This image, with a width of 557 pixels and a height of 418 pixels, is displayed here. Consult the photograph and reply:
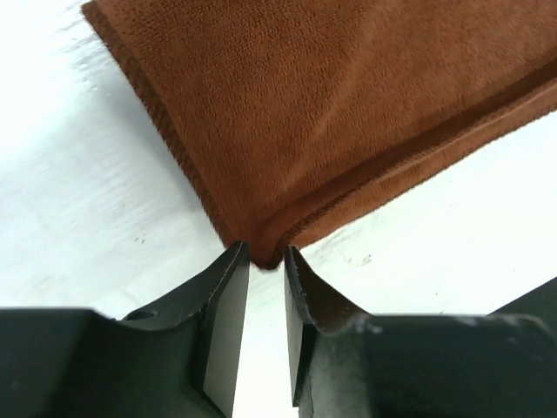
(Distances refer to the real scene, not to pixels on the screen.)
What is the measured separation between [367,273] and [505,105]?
12.3 centimetres

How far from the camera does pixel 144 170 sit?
152 mm

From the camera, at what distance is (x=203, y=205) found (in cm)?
16.4

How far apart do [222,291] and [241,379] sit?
0.183m

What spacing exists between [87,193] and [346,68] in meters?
0.127

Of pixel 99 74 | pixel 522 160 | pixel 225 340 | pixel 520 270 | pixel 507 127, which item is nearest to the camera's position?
pixel 225 340

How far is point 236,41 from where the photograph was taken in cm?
13.4

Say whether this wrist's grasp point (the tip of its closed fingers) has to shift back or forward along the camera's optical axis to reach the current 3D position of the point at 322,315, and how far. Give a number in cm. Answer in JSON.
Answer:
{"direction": "back", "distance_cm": 7.6}

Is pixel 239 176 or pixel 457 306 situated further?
pixel 457 306

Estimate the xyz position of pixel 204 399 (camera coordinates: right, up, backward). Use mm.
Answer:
(-16, -41, -74)

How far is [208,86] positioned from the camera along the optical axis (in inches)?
5.49

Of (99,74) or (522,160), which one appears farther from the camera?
(522,160)

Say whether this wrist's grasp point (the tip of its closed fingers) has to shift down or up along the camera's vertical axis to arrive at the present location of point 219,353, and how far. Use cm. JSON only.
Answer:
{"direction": "down", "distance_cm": 2.0}

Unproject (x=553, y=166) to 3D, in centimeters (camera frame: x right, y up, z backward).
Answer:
(18.2, 3.0, -22.2)

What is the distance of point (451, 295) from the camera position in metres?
0.263

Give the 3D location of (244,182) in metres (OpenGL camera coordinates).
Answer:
(-0.015, 0.015, -0.163)

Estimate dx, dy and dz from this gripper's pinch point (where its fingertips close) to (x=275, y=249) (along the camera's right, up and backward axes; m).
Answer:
(0.004, -0.002, -0.031)

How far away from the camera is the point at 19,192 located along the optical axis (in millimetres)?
142

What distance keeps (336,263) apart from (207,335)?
0.481 ft

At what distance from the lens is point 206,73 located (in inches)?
5.39

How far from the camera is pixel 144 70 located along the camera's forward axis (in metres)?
0.130

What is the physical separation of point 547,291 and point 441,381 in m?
0.359

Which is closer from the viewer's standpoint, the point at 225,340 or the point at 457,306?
the point at 225,340

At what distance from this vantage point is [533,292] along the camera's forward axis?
295mm

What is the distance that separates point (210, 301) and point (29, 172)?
0.358ft

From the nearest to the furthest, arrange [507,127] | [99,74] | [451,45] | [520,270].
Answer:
[99,74], [451,45], [507,127], [520,270]

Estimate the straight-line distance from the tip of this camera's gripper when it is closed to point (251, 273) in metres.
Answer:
0.053
